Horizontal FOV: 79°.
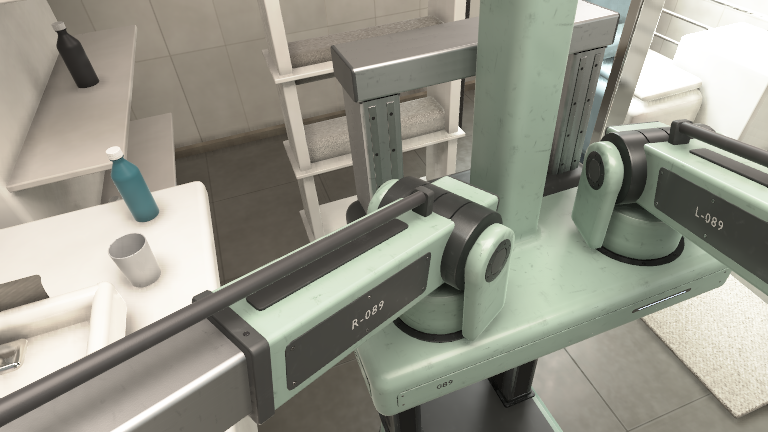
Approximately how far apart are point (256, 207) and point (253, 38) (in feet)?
3.239

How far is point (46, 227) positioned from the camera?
1058 mm

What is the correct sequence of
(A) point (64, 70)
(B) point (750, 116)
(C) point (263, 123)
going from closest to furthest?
(A) point (64, 70)
(B) point (750, 116)
(C) point (263, 123)

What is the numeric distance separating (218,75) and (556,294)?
2572 mm

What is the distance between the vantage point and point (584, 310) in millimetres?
641

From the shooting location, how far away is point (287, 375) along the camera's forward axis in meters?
0.385

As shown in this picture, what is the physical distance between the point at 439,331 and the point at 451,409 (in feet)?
2.862

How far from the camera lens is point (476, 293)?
0.533m

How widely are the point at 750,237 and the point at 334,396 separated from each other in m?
1.491

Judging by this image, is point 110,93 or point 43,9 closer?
point 110,93

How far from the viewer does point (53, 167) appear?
114.7 cm

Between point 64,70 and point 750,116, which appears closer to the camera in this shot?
point 64,70

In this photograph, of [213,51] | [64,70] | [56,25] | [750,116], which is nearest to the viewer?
[56,25]

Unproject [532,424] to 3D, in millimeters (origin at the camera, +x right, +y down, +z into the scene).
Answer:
(420, 590, 1315)

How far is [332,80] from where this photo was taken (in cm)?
299.4

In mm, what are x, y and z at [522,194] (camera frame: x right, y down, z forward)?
(204, -32, 683)

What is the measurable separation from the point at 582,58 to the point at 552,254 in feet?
1.012

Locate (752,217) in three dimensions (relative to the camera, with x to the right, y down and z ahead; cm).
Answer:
(35.3, 0.1, 44.5)

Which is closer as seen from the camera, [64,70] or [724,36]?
[64,70]

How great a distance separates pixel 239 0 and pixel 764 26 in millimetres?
2731

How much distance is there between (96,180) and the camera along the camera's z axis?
5.587 ft

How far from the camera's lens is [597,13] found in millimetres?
703

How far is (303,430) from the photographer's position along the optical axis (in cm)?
160.4
